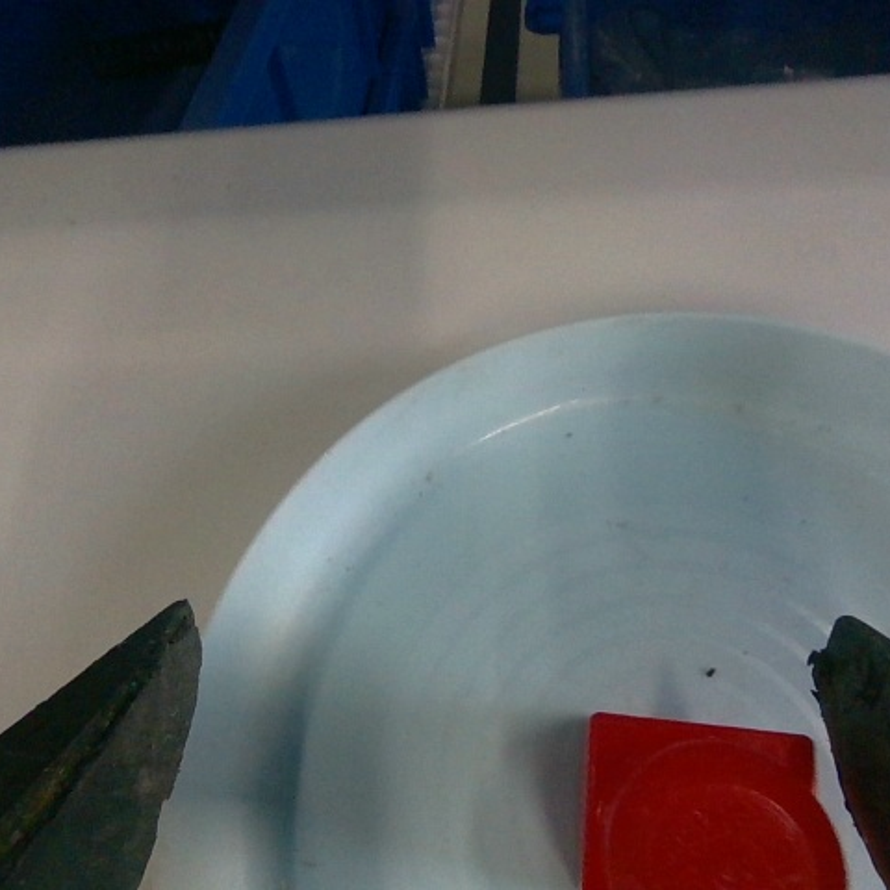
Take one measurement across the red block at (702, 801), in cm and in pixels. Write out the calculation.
Real size ≈ 2.8 cm
Opposite edges: (586, 801), (816, 801)
Size in pixels = 816 − 586 = 230 px
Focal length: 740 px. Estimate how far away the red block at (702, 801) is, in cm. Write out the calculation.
Distance from the camera = focal length × real size ÷ size in pixels = 740 × 2.8 ÷ 230 = 9.0 cm
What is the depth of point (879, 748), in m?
0.085
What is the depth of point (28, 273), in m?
0.207
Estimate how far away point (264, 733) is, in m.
0.143
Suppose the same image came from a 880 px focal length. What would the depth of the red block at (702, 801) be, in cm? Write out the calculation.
Distance from the camera = focal length × real size ÷ size in pixels = 880 × 2.8 ÷ 230 = 10.7 cm
